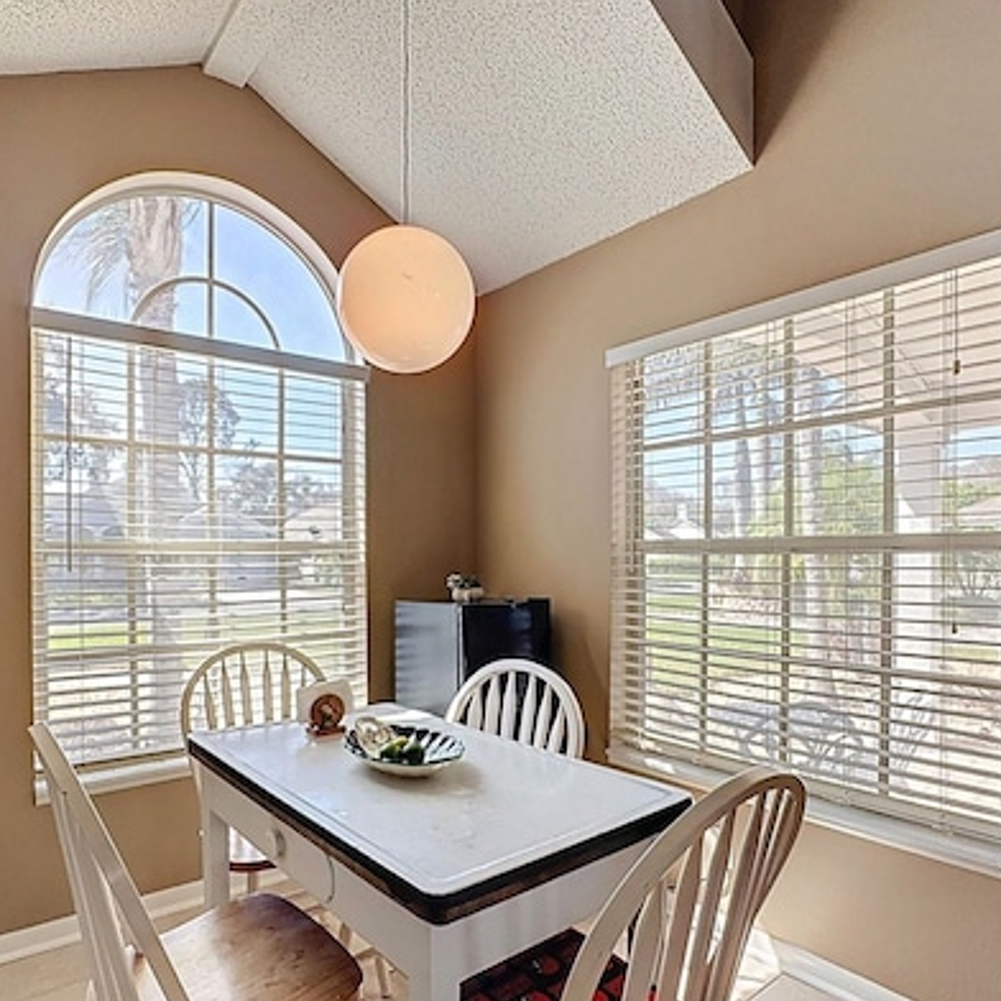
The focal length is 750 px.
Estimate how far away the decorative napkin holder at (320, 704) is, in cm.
202.0
